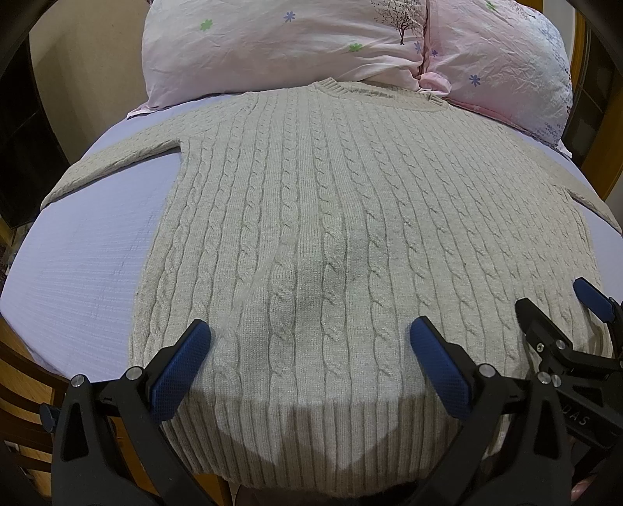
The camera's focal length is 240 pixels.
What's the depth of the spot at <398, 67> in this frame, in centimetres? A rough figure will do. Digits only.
39
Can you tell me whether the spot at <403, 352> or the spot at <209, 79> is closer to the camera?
spot at <403, 352>
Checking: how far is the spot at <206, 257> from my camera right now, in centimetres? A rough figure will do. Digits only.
15
